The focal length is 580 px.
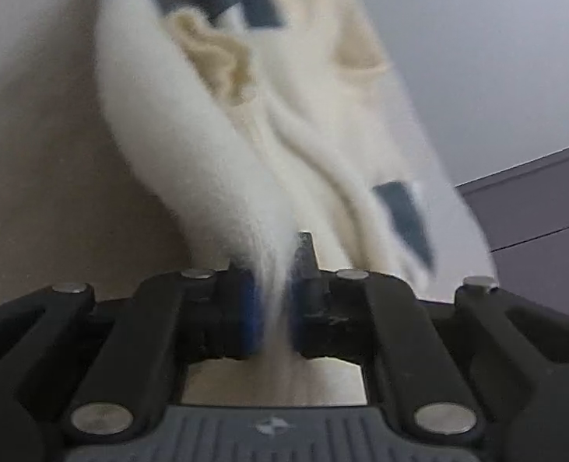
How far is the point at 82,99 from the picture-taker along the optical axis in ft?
1.096

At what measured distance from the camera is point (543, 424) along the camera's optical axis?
63 mm

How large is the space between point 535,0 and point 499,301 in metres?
2.059

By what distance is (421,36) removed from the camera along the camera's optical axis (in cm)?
197.8

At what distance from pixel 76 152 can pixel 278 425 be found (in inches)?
11.25

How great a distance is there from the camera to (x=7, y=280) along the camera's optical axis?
25.8cm

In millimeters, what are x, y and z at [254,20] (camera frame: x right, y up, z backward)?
(-22, 153, -406)

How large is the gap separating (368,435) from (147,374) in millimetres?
31

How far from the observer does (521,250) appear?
6.531 feet

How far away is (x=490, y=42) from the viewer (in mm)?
1944

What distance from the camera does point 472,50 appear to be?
6.499 ft

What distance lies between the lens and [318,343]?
0.112 metres

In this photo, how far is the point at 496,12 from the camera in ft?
6.108

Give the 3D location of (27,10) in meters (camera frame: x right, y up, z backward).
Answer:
(-0.156, 0.128, -0.308)

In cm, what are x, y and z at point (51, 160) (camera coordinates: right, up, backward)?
(-12.9, 3.6, -30.3)
